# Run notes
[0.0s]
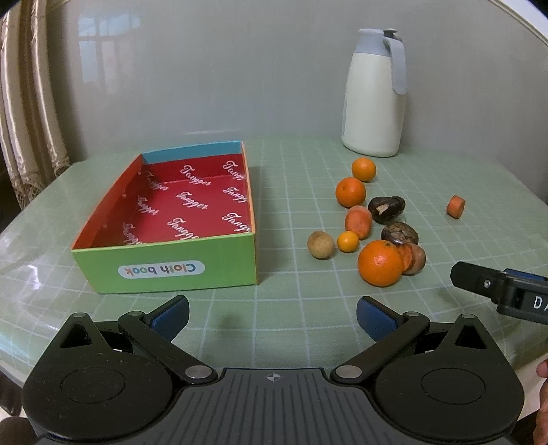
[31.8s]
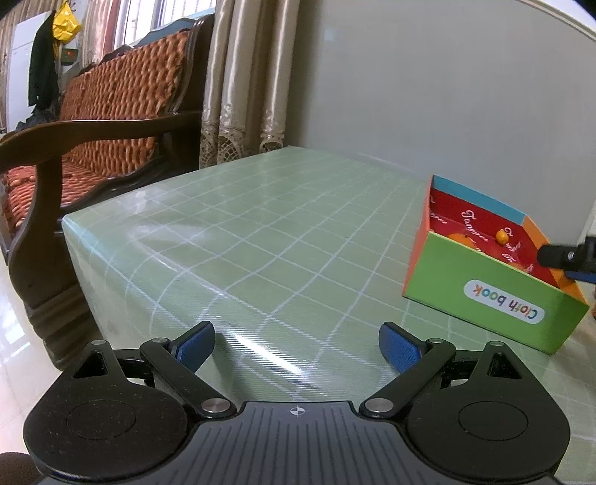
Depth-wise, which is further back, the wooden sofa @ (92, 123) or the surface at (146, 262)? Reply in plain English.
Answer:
The wooden sofa @ (92, 123) is farther.
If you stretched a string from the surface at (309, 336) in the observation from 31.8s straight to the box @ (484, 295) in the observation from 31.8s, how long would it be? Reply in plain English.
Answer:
roughly 5.1 inches
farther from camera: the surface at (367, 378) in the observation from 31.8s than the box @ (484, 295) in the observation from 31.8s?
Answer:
Nope
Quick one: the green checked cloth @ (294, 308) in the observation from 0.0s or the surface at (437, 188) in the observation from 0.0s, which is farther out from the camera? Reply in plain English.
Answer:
The more distant is the surface at (437, 188) in the observation from 0.0s.
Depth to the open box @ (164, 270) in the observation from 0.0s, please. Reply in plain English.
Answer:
The camera is 7.6 inches from the open box @ (164, 270) in the observation from 0.0s.
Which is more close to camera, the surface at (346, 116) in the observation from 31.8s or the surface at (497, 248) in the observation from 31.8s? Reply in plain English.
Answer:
The surface at (497, 248) in the observation from 31.8s is closer.
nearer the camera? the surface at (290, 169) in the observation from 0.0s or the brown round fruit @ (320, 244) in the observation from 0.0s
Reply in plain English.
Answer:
Closer: the brown round fruit @ (320, 244) in the observation from 0.0s
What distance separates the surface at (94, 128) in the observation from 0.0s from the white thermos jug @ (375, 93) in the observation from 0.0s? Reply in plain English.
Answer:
Close to 27.3 inches.
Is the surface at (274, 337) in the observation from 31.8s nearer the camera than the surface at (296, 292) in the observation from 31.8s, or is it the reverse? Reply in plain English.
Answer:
The surface at (274, 337) in the observation from 31.8s, it seems.
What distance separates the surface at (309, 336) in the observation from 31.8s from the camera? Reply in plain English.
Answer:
Depth: 6.1 inches.
